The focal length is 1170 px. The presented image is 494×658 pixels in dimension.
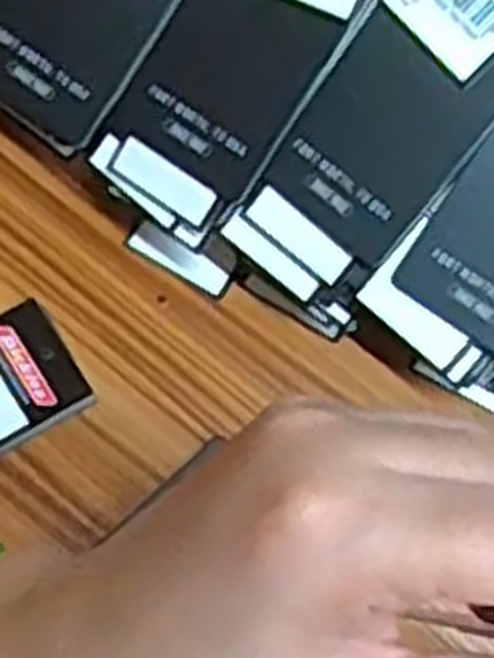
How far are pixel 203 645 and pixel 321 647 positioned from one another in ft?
0.066

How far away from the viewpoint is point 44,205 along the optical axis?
0.396 meters

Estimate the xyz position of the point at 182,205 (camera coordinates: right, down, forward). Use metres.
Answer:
(-0.020, -0.037, 0.364)

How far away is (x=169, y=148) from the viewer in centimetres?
36.5

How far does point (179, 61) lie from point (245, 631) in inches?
8.67

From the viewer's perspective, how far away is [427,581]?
0.183m

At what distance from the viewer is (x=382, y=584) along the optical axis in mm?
183

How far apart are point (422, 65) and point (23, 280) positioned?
0.141m

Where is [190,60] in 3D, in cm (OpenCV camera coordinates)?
(-1.7, -8.0, 36.5)

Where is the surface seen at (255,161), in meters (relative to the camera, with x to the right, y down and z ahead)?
(0.002, -0.049, 0.356)

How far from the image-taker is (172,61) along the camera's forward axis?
1.205 ft

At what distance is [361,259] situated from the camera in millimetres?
355

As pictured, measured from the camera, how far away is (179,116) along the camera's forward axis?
363 mm

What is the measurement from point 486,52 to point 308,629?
21.3cm

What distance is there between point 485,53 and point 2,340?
167 millimetres

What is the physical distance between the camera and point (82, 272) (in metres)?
0.386

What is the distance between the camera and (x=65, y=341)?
0.380 metres
